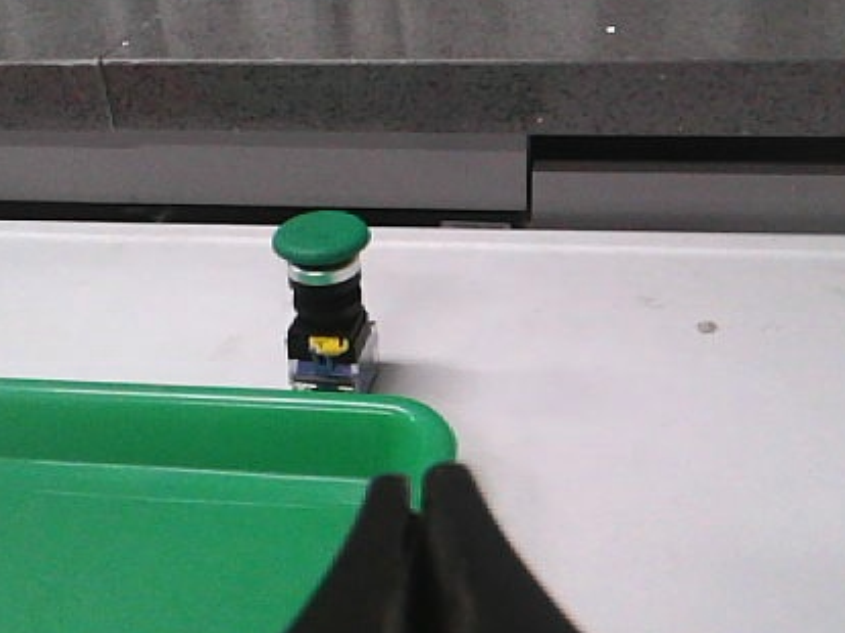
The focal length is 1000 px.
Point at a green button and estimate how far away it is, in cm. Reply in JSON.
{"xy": [319, 239], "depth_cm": 38.8}
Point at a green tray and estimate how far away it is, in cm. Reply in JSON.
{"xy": [29, 576], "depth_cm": 34.5}
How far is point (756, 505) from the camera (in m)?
0.358
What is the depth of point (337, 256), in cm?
38.2
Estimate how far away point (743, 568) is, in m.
0.333
